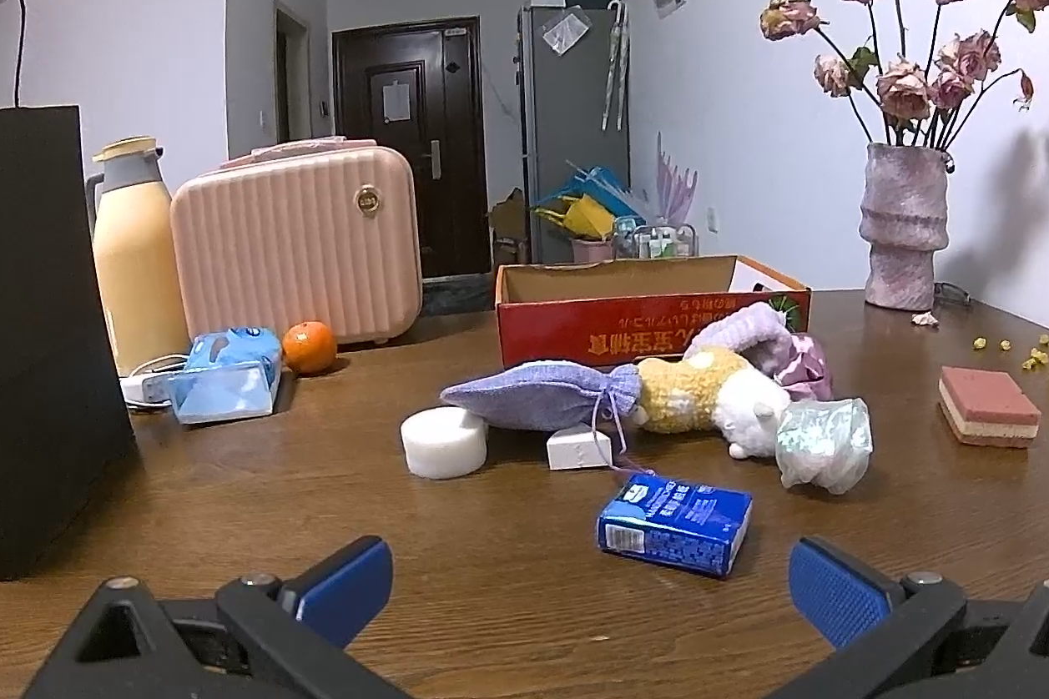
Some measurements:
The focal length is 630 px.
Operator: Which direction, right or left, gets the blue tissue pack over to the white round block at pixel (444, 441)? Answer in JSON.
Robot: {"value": "left"}
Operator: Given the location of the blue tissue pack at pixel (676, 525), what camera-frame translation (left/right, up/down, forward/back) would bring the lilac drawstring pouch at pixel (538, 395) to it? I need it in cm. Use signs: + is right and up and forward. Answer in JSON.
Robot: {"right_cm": 7.9, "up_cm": -6.5, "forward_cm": -10.3}
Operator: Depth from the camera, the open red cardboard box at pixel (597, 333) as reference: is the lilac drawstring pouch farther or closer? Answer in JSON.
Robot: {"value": "closer"}
